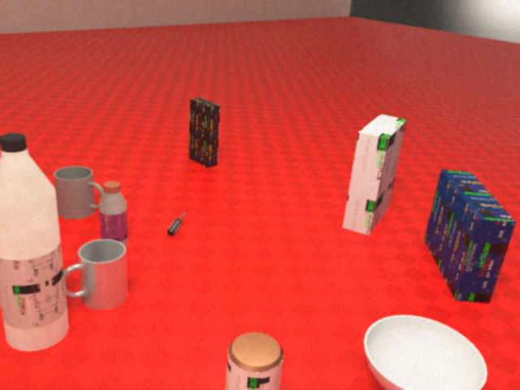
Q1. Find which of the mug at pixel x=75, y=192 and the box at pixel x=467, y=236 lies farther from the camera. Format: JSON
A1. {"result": "mug"}

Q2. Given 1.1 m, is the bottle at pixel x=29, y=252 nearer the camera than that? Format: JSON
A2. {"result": true}

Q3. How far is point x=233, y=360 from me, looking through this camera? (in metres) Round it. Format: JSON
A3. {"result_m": 0.59}

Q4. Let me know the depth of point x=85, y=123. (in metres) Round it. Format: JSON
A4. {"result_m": 1.68}

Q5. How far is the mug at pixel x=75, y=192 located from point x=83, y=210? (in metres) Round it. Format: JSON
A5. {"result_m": 0.05}

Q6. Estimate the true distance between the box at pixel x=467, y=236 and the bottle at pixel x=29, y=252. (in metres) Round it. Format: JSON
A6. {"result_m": 0.71}

